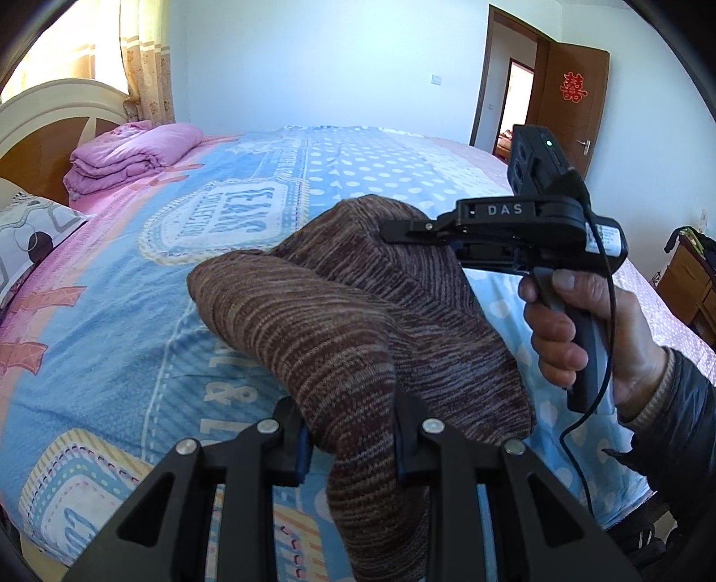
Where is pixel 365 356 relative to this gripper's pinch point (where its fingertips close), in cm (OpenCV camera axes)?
(0.6, -1.7, -3.6)

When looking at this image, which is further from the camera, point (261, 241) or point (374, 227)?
point (261, 241)

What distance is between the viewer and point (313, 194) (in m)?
0.49

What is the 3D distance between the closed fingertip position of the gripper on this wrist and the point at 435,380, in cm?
5.7

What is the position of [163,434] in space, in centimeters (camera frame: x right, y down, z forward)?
(-14.5, 10.1, 16.0)

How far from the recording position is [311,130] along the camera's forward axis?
3.690 ft

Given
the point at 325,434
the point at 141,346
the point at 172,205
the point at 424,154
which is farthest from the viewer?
the point at 424,154

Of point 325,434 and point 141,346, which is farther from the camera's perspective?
point 141,346

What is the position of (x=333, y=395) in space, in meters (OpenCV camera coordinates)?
(-0.005, 0.030, 0.087)

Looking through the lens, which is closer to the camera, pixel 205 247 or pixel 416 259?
pixel 416 259

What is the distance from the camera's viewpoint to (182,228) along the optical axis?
38.5 cm

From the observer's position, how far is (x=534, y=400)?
0.21m

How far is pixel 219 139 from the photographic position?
99.7 centimetres

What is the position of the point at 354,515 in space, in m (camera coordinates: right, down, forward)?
(0.002, 0.078, 0.079)

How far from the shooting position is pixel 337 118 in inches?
72.31

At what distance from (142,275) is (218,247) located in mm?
118

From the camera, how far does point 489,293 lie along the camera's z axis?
31.3 centimetres

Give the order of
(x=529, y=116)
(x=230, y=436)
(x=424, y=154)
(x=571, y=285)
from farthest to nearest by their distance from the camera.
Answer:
(x=529, y=116) > (x=424, y=154) > (x=230, y=436) > (x=571, y=285)

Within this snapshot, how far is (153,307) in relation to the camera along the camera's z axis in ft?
0.82

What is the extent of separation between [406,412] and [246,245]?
0.33 metres

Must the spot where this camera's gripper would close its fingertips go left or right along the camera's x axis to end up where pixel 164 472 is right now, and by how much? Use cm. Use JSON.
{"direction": "left", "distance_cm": 5.0}

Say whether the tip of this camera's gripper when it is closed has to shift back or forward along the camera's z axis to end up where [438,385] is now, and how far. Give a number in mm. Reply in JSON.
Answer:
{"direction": "forward", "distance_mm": 22}

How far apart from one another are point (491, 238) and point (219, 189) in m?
0.55

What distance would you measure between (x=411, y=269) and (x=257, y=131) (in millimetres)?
1338

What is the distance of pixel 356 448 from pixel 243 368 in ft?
0.54

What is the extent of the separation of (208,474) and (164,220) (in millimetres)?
499

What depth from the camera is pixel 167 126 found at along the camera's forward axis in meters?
0.78
